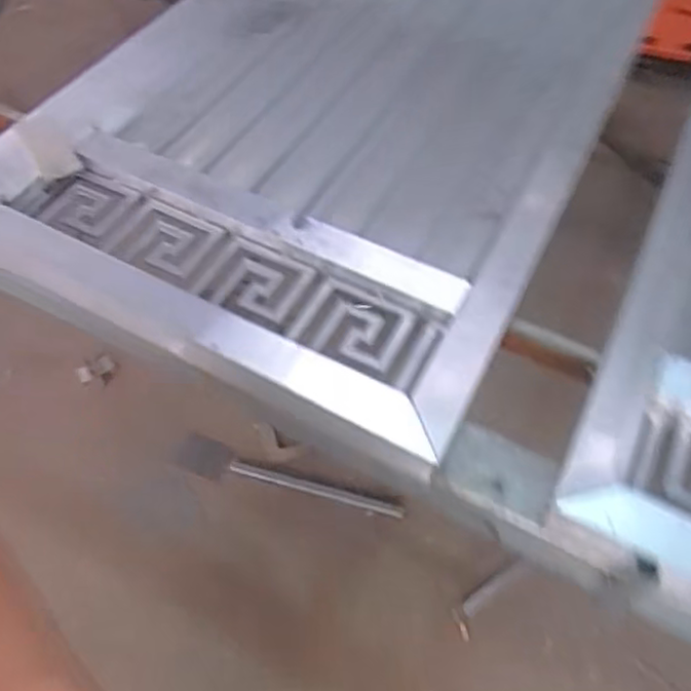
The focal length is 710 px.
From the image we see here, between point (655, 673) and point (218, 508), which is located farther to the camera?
point (218, 508)

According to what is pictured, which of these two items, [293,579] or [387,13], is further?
[293,579]

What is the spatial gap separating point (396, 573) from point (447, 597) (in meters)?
0.106

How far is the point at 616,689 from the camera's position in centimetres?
134.6

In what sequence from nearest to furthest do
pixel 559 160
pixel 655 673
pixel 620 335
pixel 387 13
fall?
pixel 620 335 < pixel 559 160 < pixel 387 13 < pixel 655 673

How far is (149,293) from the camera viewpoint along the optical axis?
0.773 metres

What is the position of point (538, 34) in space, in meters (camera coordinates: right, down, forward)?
(0.322, -0.531, 1.199)

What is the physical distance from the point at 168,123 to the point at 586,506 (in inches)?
29.52

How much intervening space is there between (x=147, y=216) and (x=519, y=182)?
1.580 ft

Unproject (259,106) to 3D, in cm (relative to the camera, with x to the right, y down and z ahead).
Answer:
(-13.2, -35.9, 102.8)

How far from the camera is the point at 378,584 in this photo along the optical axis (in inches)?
58.50

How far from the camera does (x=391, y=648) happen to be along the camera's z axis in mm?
1419

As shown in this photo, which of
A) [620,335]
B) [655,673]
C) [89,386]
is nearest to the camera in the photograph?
[620,335]

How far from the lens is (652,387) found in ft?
2.513

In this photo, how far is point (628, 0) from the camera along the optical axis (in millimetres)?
1259

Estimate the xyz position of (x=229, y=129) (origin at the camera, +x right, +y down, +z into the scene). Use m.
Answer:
(-0.172, -0.317, 1.003)

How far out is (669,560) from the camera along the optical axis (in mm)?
646

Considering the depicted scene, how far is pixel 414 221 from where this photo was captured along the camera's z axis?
2.872 feet

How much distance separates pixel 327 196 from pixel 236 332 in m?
0.264

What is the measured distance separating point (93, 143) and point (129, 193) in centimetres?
9.3

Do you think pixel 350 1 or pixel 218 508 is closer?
pixel 350 1

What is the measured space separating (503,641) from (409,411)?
2.894ft

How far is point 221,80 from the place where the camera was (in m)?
1.085
